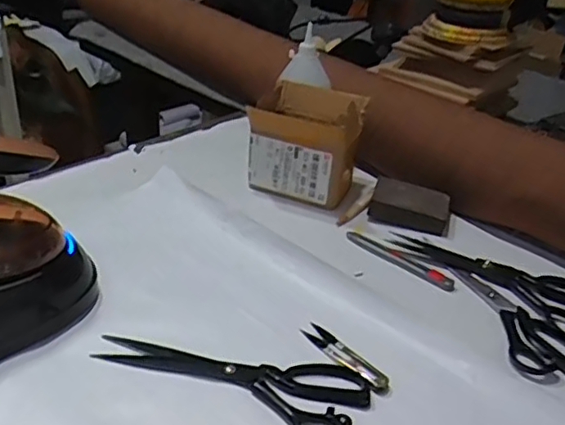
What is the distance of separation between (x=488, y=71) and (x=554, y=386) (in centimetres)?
51.3

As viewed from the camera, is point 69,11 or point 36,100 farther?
point 69,11

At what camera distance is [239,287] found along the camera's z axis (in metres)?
0.643

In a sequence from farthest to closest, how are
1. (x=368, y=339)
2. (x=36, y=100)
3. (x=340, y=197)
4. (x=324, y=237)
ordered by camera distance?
(x=36, y=100) > (x=340, y=197) > (x=324, y=237) > (x=368, y=339)

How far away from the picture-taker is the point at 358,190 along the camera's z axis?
0.848m

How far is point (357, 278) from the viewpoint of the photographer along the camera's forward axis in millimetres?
654

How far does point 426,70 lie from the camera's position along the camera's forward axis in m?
0.975

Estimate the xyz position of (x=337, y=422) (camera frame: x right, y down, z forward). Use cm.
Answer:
(4.5, 17.1, 49.2)

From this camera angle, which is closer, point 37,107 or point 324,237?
point 324,237

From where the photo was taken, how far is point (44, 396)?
49.5 centimetres

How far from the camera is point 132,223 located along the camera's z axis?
2.372 feet

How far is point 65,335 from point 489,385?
39.2 cm

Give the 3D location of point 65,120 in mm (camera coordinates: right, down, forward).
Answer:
(-706, -298, 1962)

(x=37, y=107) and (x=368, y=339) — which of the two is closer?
(x=368, y=339)

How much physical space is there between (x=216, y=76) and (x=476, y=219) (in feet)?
2.007

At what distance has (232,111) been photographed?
1116 mm

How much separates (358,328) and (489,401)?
5.28 inches

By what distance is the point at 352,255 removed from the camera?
695mm

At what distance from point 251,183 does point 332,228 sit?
14.2 centimetres

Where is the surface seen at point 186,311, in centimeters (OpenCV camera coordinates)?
(-9.7, 10.0, 60.8)

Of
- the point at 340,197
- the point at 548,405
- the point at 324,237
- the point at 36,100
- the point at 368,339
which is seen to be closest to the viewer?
the point at 548,405

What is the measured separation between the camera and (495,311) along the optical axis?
63.3 cm

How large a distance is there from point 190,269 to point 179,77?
0.622m
